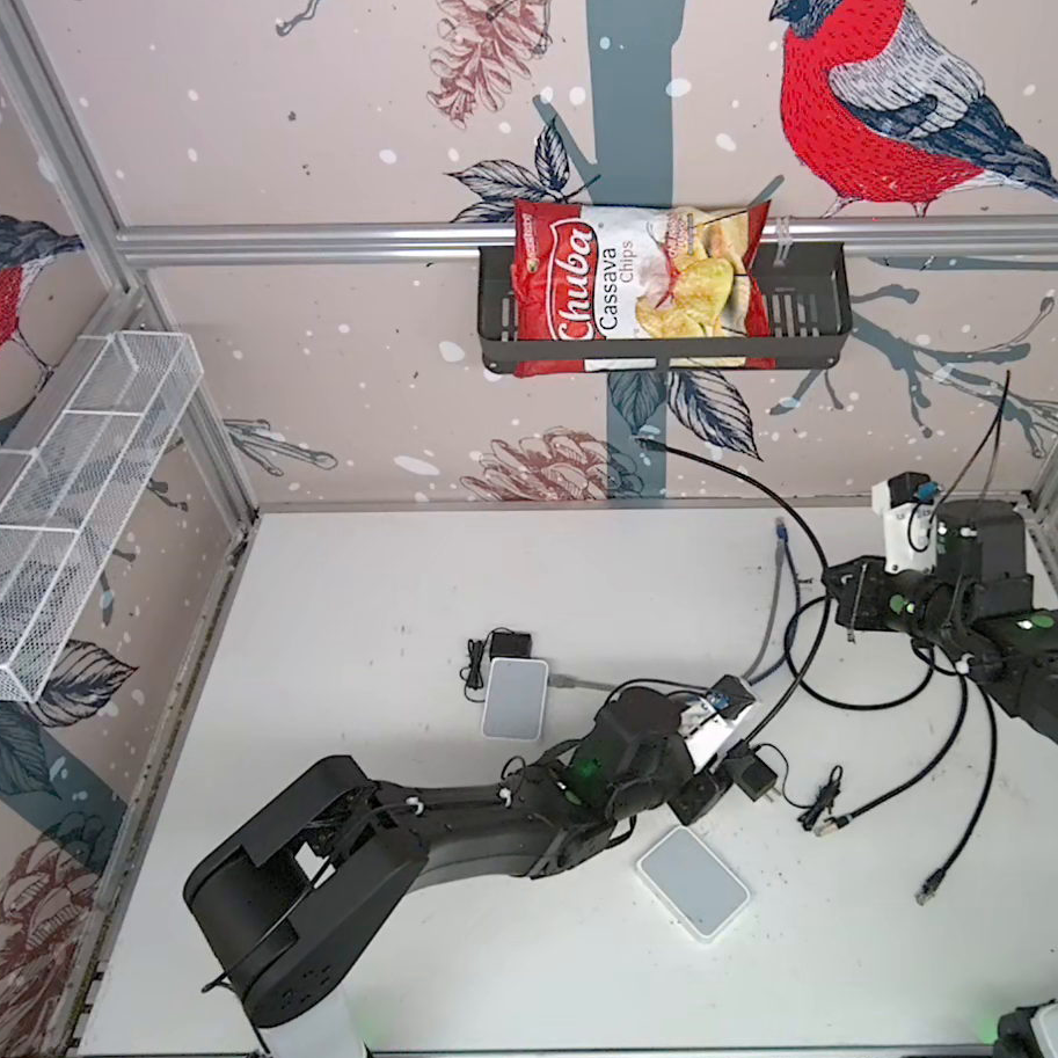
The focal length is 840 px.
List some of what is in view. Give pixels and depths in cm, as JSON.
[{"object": "black adapter with bundled cord", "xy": [501, 643], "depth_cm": 105.1}, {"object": "red cassava chips bag", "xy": [582, 270], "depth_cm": 90.7}]
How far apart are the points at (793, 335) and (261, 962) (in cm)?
81.1
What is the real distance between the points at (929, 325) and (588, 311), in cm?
47.8
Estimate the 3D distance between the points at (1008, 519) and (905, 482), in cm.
13.1
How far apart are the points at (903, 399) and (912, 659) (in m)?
0.531
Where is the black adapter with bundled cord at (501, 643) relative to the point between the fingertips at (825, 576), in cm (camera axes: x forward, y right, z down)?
18.3, -35.6, 8.4
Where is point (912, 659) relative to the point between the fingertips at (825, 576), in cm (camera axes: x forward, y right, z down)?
-9.8, 5.4, 7.6
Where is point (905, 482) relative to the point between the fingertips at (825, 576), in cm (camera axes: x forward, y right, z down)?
-10.0, 4.6, -8.6
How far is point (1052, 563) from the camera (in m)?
1.211
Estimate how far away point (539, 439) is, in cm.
121.7
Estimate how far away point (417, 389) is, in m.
1.154
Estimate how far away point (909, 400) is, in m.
1.174
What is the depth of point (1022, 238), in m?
0.953
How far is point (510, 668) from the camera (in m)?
1.022
